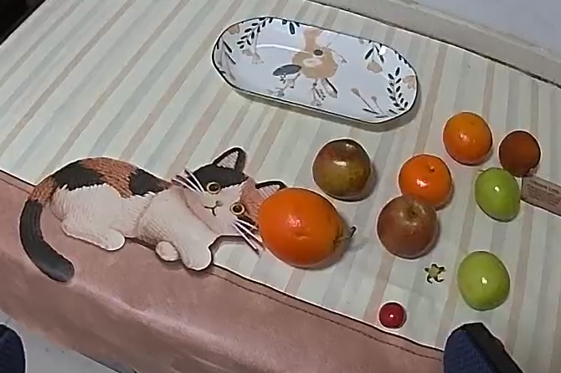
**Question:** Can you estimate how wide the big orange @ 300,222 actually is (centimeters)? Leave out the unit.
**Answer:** 8

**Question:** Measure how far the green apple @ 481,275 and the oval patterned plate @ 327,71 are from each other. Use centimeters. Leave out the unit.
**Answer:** 33

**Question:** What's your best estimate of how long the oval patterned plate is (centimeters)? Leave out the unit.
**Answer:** 27

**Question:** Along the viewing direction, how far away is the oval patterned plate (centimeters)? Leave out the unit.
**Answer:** 66

